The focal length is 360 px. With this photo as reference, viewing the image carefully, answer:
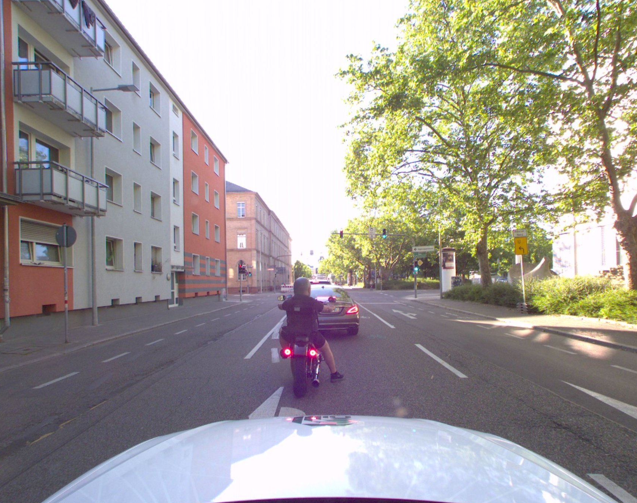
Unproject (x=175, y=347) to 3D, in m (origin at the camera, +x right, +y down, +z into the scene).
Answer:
(-3.61, 2.40, 8.91)

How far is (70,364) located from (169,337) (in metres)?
3.34

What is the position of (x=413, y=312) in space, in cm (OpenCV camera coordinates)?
(454, 291, 1712)

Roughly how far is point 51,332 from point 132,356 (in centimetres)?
563

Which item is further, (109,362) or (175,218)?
(175,218)

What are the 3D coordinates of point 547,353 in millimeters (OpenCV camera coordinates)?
(4758, 2116, 7374)

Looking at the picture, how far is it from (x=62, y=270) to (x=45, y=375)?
6574 mm

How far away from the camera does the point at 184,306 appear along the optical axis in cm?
2231

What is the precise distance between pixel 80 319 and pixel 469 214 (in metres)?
19.5

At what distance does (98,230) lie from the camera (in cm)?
1377

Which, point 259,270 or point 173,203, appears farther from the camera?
point 259,270

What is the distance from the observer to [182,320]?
1563 centimetres

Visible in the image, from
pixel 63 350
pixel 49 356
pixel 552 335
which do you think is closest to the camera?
pixel 49 356

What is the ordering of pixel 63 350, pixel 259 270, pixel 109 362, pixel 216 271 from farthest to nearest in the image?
pixel 259 270
pixel 216 271
pixel 63 350
pixel 109 362

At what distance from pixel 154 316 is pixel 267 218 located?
45.3 meters

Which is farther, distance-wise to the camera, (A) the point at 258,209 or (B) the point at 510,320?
(A) the point at 258,209

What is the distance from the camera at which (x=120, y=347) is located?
9.17 meters

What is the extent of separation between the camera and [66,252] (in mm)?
12300

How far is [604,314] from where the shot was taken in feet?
36.6

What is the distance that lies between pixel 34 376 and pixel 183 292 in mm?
16252

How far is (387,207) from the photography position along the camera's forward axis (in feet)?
81.3

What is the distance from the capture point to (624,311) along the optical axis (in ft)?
33.9

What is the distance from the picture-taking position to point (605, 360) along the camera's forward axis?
22.0 feet
